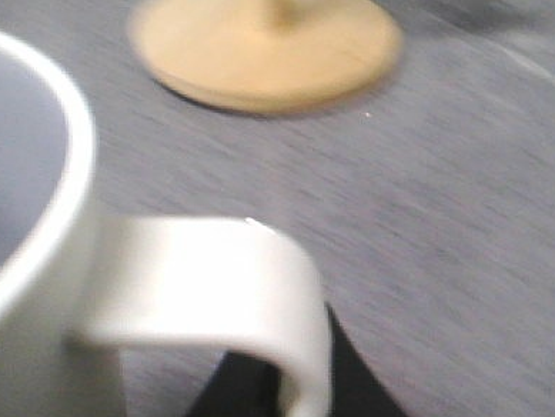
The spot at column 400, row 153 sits 272 millimetres from the camera.
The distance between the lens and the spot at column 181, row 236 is 82 millimetres.
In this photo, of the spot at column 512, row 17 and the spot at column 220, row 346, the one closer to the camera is the spot at column 220, row 346.
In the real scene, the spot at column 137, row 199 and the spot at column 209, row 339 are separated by 188 millimetres, point to point.
